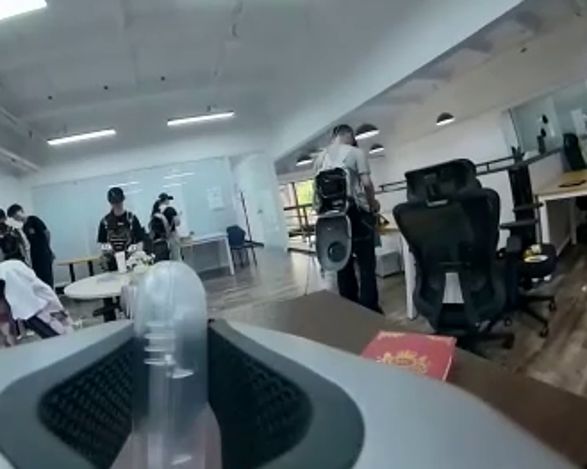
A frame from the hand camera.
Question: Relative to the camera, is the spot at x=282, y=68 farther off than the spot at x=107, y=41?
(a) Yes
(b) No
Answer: a

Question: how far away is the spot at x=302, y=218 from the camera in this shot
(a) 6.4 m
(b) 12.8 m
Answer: a

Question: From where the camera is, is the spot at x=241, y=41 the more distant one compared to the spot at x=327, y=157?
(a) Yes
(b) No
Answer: a

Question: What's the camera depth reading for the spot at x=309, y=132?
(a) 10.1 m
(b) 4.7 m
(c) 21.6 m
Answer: b

